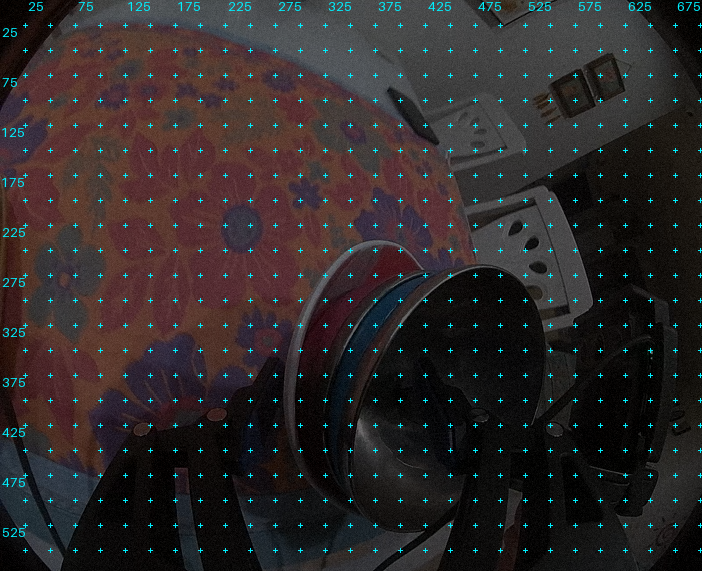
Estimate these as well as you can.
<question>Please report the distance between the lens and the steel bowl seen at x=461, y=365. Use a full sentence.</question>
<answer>The estimated depth of the steel bowl seen at x=461, y=365 from the camera is 5.6 in.</answer>
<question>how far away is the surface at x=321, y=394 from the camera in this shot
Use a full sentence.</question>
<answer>Measured from the camera, the surface at x=321, y=394 is 3.6 in away.</answer>
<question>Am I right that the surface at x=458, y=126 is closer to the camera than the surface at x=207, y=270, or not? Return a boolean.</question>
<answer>false</answer>
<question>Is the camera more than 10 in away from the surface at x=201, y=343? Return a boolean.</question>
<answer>false</answer>
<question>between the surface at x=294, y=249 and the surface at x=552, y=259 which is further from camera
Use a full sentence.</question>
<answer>Depth comparison of the surface at x=294, y=249 and the surface at x=552, y=259: the farther is the surface at x=552, y=259.</answer>
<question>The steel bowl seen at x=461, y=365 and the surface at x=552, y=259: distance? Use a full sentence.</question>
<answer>The steel bowl seen at x=461, y=365 and the surface at x=552, y=259 are 21.8 in apart.</answer>
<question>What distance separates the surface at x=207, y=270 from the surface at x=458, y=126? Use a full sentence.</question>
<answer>The surface at x=458, y=126 lies at a distance from the surface at x=207, y=270 of about 35.6 in.</answer>
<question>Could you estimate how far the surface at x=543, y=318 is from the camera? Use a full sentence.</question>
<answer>The surface at x=543, y=318 appears at a camera distance of 19.6 in.</answer>
